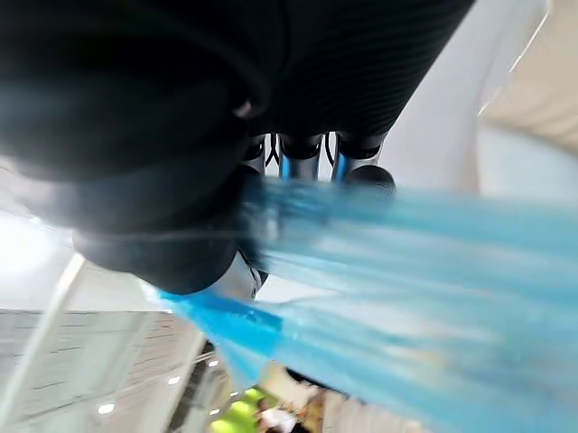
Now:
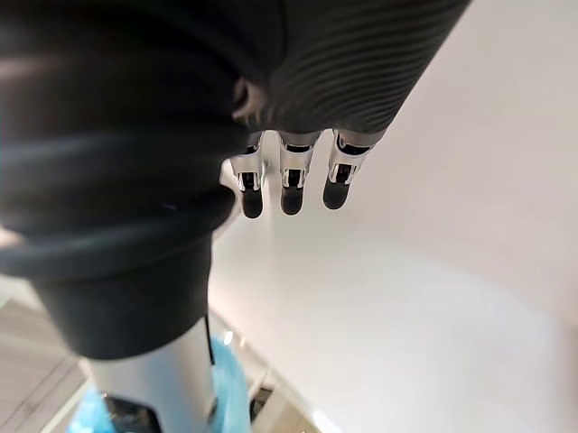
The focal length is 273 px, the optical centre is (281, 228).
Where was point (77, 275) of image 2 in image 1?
on the gripper
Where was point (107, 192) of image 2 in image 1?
on the gripper
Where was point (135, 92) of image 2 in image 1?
on the gripper
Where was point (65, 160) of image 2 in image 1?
on the gripper
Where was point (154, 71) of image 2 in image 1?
on the gripper
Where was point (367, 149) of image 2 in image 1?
on the gripper
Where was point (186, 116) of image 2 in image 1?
on the gripper
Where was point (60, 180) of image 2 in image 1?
on the gripper
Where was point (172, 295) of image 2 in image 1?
on the gripper
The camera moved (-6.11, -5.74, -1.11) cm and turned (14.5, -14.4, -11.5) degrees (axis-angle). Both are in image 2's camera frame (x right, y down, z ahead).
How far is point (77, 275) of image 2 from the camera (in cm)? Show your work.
In image 1: it moves with the camera, so can't triangulate
Depth by eye ~ 5.2 cm
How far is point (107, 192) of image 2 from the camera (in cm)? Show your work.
In image 1: it moves with the camera, so can't triangulate
Depth by eye ~ 4.8 cm
